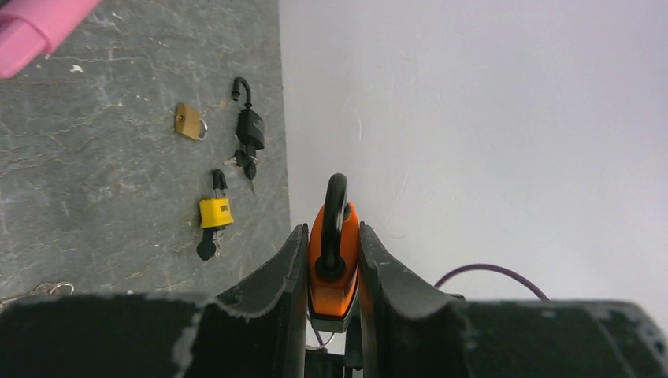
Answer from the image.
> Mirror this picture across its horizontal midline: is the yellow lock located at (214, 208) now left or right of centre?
left
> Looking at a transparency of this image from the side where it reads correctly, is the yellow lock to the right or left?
left
